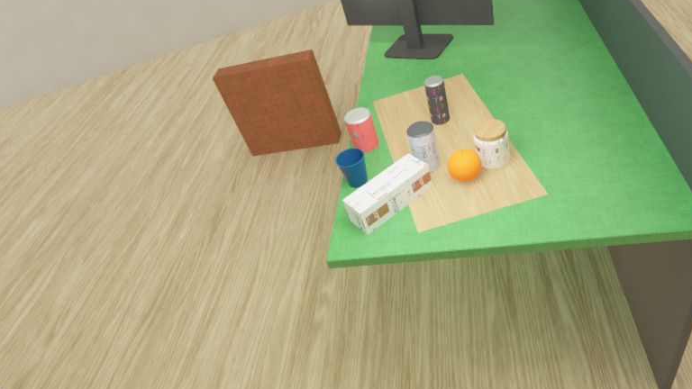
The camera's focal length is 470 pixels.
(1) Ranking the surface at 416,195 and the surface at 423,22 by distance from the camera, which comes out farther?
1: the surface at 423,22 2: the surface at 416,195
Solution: 1: the surface at 423,22
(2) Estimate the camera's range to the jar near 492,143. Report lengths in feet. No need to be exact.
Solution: 4 ft
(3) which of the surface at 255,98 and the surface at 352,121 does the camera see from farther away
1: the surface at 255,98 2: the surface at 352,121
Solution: 1: the surface at 255,98
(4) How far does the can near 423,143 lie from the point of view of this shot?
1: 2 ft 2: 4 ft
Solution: 2: 4 ft
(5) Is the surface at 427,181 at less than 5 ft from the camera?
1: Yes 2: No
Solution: 1: Yes
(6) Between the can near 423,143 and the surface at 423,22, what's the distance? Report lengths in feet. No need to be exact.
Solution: 2 ft
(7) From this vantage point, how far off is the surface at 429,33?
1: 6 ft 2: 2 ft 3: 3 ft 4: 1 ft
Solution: 1: 6 ft
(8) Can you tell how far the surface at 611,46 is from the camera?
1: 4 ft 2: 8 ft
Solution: 1: 4 ft
